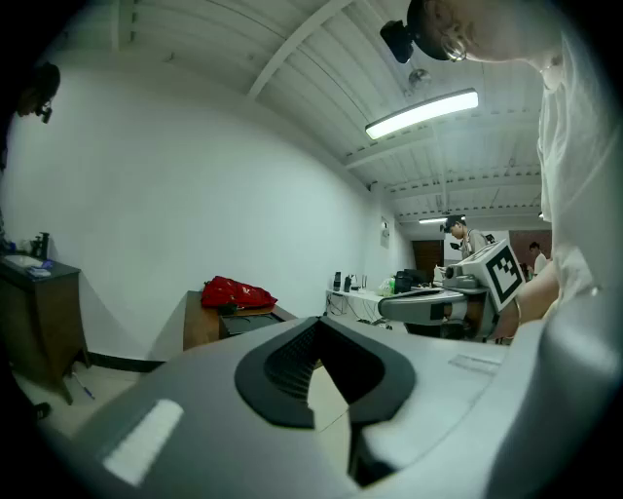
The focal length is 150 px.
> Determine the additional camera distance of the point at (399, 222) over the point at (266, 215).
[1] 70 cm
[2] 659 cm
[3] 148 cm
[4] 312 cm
4
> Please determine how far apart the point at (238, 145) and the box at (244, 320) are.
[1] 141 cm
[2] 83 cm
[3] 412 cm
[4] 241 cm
1
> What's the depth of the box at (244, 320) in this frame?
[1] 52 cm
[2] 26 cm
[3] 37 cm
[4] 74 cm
1
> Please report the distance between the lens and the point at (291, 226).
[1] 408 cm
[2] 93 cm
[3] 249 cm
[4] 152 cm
4
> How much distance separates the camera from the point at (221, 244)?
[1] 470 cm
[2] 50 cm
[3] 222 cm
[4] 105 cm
4
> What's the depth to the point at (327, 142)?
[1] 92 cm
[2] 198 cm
2
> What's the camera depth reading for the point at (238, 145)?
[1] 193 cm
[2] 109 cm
2
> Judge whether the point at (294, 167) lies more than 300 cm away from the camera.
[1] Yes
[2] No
2
